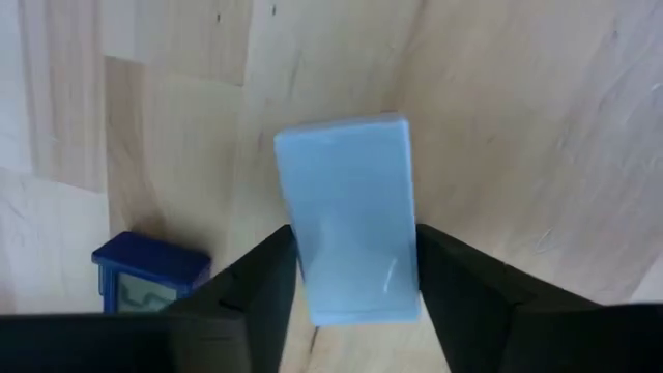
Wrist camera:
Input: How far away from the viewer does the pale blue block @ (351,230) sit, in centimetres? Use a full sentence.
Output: The camera is separated from the pale blue block @ (351,230) by 9.4cm.
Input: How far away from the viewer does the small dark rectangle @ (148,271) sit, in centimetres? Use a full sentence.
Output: The camera is separated from the small dark rectangle @ (148,271) by 11.0cm.
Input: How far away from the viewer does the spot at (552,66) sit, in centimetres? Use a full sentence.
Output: The camera is separated from the spot at (552,66) by 8.6cm.
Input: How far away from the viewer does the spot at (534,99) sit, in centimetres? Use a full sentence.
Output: The camera is separated from the spot at (534,99) by 8.9cm.
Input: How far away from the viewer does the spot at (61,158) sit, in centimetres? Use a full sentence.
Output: The camera is separated from the spot at (61,158) by 11.8cm.
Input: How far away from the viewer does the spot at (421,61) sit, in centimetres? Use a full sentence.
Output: The camera is separated from the spot at (421,61) by 9.0cm.
